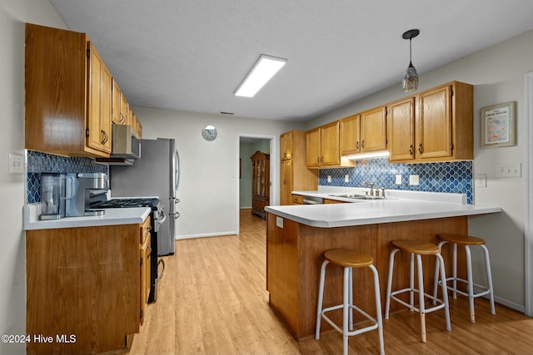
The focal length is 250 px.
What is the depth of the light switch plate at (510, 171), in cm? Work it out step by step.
Edges: (496, 170), (521, 170)
Real size ≈ 22.1 cm
Size in the image = 521 − 496 = 25 px
Depth = focal length × real size ÷ size in the image = 250 × 22.1 ÷ 25 = 221.0 cm
